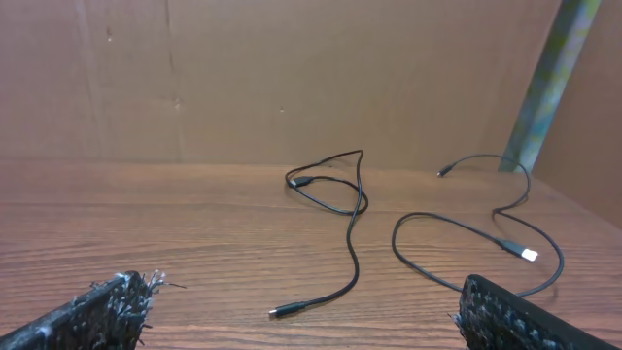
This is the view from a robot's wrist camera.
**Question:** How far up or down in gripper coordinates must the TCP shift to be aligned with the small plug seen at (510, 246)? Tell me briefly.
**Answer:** Move 19.5 centimetres down.

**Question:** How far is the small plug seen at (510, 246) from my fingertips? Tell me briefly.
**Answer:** I estimate 43.4 centimetres.

